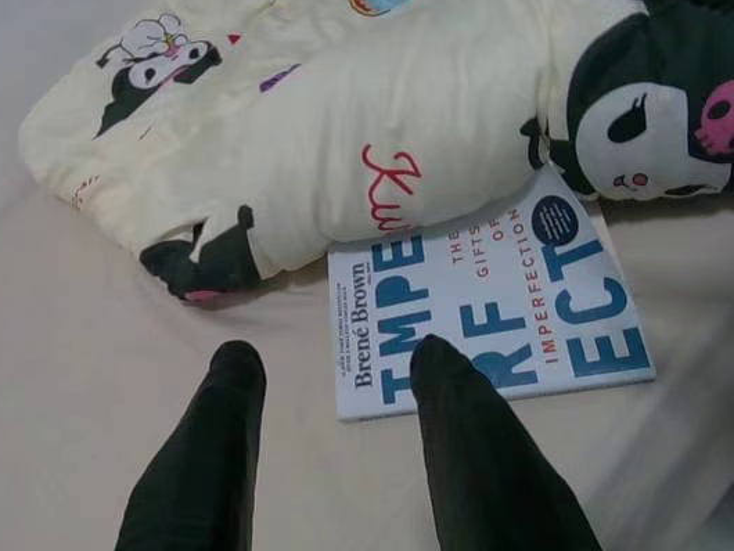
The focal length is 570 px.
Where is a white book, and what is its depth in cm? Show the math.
Pixel: (489, 305)
Opposite edges: (328, 310), (617, 271)
Size in the image = sqrt((617 - 328)^2 + (310 - 271)^2) = 292 px
True size ≈ 19.7 cm
Depth = focal length * true size / size in the image = 570 * 19.7 / 292 = 38.5 cm
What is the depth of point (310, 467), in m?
0.39
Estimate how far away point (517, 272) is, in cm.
39.1
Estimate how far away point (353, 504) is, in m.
0.37
